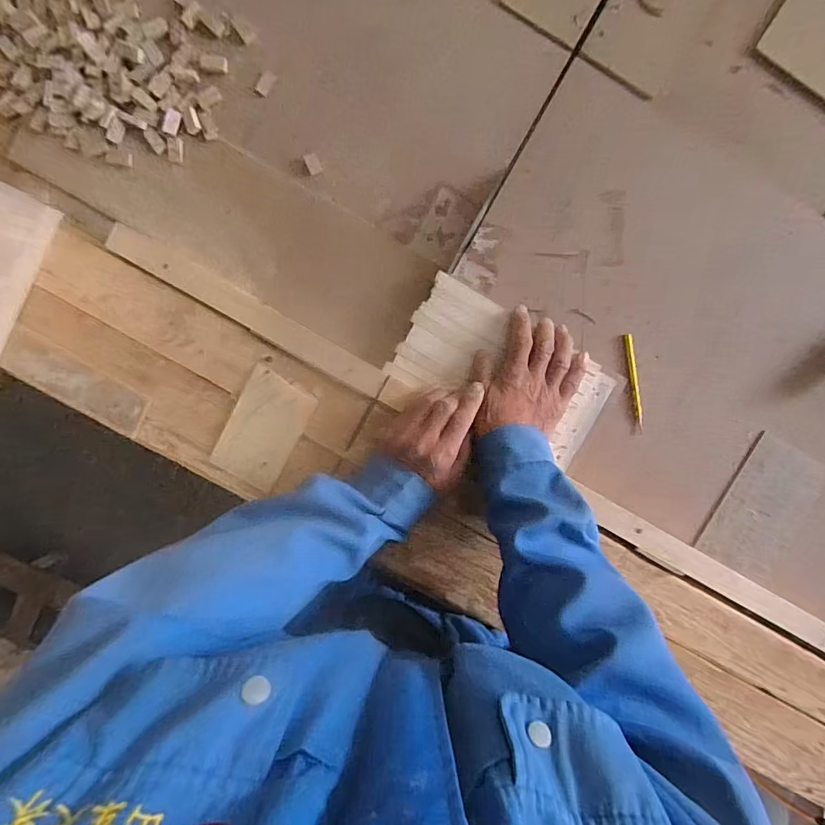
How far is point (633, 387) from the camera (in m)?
0.581
